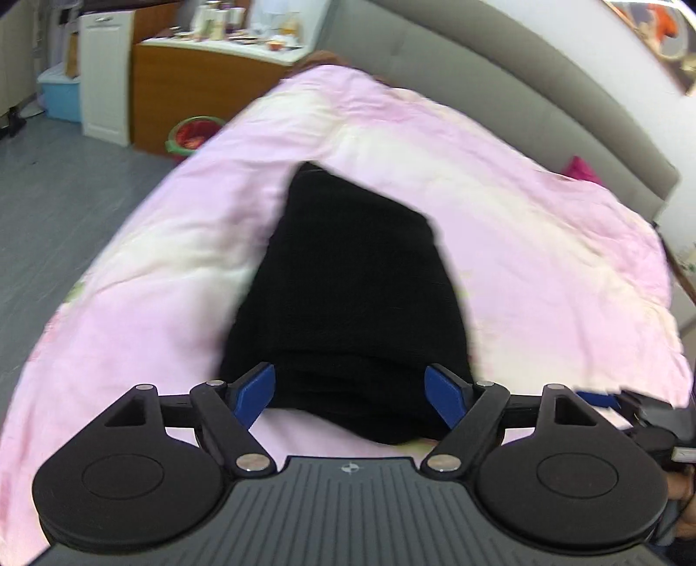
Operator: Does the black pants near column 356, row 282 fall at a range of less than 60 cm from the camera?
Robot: Yes.
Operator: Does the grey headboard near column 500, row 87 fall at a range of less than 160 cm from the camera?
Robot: Yes.
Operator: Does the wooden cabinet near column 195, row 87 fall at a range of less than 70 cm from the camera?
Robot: No.
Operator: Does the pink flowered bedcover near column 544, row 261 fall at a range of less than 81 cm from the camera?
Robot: Yes.
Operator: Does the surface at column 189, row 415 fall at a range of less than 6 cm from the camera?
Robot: No.
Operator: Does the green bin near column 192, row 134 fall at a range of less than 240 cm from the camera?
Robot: Yes.
